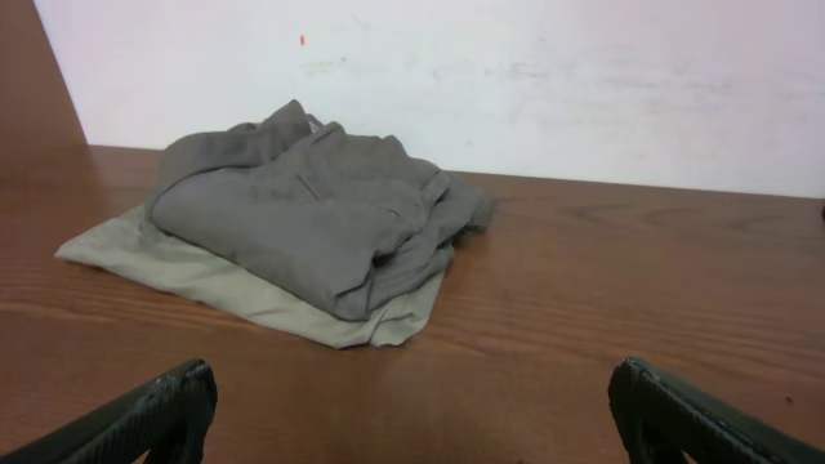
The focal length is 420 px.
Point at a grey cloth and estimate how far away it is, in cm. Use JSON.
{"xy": [333, 214], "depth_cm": 35.1}
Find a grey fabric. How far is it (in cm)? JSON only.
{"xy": [124, 246], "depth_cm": 36.4}
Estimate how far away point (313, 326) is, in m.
0.323
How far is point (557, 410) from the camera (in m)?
0.278
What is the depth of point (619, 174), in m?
0.607
